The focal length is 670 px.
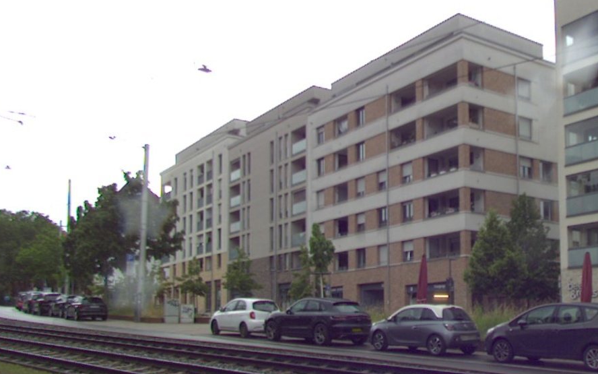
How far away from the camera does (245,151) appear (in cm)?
7613

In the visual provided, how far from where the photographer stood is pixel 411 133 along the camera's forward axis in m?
53.1

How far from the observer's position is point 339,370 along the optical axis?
1408 centimetres

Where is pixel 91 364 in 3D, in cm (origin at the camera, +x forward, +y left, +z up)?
(1536, 448, -382)

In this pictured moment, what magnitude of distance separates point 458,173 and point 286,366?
3332 centimetres

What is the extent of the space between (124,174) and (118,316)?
8.89m

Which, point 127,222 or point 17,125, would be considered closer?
point 17,125

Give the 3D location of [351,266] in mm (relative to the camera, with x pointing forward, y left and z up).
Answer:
(55249, -4361, -6329)

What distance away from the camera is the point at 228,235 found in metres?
78.5

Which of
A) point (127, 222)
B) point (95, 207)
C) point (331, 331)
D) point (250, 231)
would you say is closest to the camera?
point (331, 331)

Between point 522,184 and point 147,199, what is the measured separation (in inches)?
1013

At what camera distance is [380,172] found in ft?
174

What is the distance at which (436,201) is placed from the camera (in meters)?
48.7

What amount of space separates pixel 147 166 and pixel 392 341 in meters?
28.6

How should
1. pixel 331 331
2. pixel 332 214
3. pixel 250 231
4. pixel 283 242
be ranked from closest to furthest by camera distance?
1. pixel 331 331
2. pixel 332 214
3. pixel 283 242
4. pixel 250 231

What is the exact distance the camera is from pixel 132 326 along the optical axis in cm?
4067

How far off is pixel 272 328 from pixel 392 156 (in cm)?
2947

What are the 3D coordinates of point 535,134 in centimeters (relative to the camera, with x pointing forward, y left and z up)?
(4874, -1758, 396)

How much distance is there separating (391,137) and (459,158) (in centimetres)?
884

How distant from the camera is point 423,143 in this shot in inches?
1909

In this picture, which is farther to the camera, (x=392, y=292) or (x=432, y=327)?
(x=392, y=292)

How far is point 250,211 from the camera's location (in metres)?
73.8

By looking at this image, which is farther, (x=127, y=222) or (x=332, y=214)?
(x=332, y=214)
